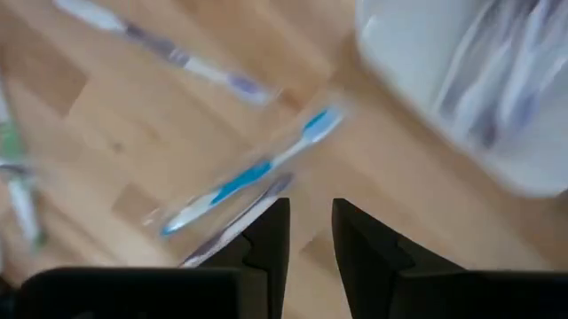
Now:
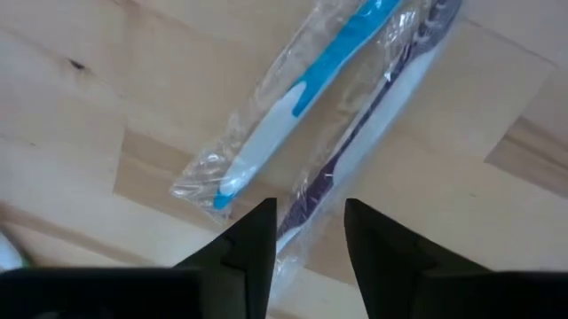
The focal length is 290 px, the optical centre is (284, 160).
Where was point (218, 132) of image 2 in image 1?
[175, 198]
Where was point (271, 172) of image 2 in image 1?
[195, 225]
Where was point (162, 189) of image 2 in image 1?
[137, 216]
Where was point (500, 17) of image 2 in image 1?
[309, 190]
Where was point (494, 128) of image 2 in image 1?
[304, 236]
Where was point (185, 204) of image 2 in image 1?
[146, 228]
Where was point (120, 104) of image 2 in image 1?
[131, 169]
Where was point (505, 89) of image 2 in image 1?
[309, 220]
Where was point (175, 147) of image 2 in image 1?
[151, 198]
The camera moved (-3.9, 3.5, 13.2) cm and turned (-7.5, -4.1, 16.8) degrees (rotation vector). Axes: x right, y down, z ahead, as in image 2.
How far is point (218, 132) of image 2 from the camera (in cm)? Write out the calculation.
In image 1: (175, 198)
Lens distortion: small
Corrected for the turn = (175, 198) rotated by (7.5, 4.1, -16.8) degrees = (209, 186)
Disparity in y = 186 - 132 = 54 px
Pixels from centre = 186 - 160 = 26 px
Depth = (focal length · move down - pixels from centre · move ahead) / disparity = (290 · 3.5 - 26 · 13.2) / 54 = (1015 - 343.2) / 54 = 671.8 / 54 = 12.4 cm
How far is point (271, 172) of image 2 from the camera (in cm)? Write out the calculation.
In image 1: (195, 225)
Lens distortion: small
Corrected for the turn = (195, 225) rotated by (7.5, 4.1, -16.8) degrees = (235, 205)
Disparity in x = 235 - 271 = -36 px
Pixels from centre = 235 - 284 = -49 px
Depth = (focal length · move right - pixels from centre · move ahead) / disparity = (290 · (-3.9) - (-49) · 13.2) / (-36) = (-1131 - (-646.8)) / (-36) = -484.2 / (-36) = 13.4 cm
